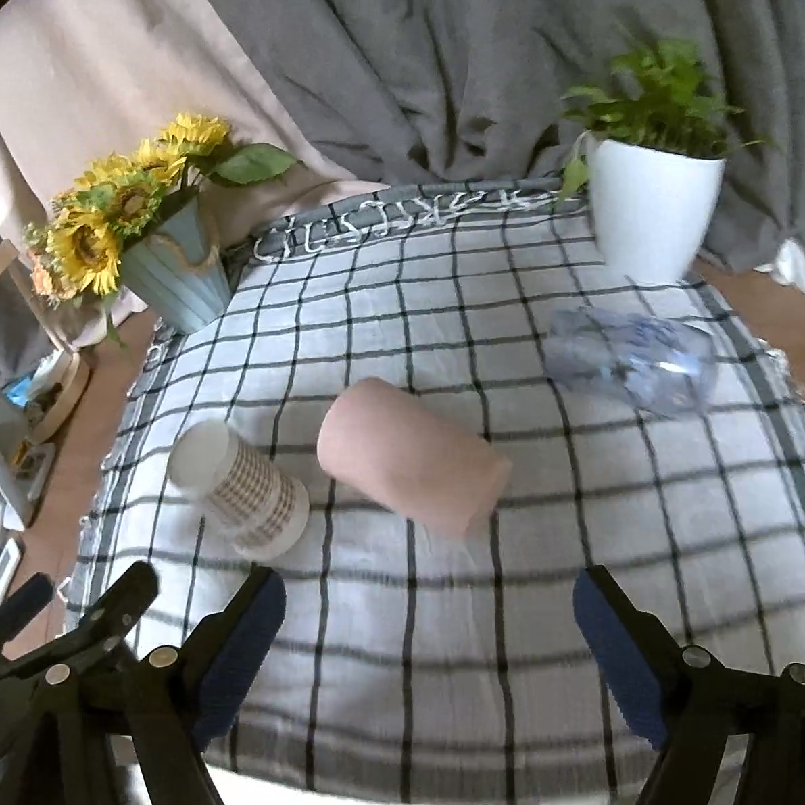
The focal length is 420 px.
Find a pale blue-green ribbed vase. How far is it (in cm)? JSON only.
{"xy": [176, 270], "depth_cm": 38.3}
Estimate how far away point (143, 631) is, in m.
0.26
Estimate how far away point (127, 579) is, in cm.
14.0
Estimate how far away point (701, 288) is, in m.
0.34
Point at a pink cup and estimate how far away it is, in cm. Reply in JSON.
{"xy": [413, 461], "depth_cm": 23.0}
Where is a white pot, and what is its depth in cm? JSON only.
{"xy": [653, 203], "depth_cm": 27.7}
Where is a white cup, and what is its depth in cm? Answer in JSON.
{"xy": [262, 507], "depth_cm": 25.2}
